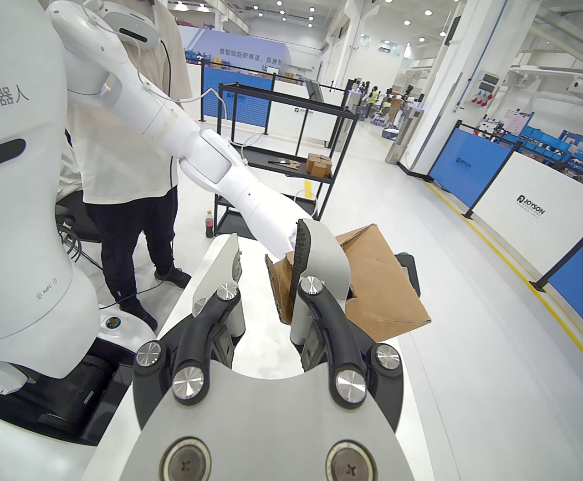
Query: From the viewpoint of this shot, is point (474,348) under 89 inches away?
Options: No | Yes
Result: Yes
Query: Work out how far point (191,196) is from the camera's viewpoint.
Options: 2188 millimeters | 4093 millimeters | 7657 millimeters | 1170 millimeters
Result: 2188 millimeters
